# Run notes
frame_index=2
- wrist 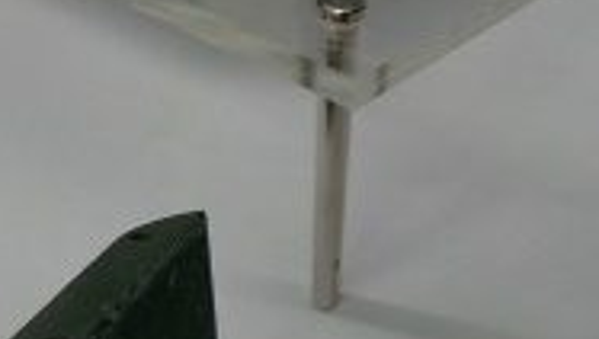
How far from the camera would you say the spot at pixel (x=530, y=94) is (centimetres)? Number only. 18.4
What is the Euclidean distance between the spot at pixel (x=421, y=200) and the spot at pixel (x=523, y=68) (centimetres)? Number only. 5.6
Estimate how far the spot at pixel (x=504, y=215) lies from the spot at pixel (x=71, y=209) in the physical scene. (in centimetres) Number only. 10.5
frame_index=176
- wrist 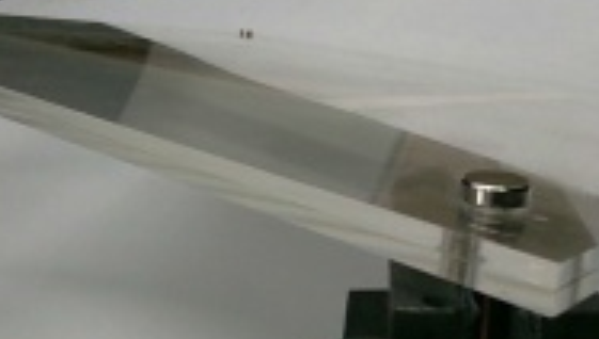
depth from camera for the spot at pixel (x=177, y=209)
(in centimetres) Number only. 32.4
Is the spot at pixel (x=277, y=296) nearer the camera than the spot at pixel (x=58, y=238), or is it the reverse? spot at pixel (x=277, y=296)
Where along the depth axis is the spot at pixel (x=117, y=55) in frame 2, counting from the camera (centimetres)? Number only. 21.9
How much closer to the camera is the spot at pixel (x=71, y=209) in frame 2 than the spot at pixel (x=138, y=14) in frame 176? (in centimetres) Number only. 38.7
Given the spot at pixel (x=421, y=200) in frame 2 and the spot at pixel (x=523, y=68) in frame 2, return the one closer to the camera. spot at pixel (x=421, y=200) in frame 2
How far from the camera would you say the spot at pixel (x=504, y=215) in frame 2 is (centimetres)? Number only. 15.9
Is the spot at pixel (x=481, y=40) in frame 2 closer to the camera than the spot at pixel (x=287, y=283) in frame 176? Yes.
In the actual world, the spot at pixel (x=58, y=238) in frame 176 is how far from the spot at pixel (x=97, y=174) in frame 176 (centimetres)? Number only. 4.8
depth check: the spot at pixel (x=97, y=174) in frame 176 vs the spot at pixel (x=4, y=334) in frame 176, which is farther spot at pixel (x=97, y=174) in frame 176
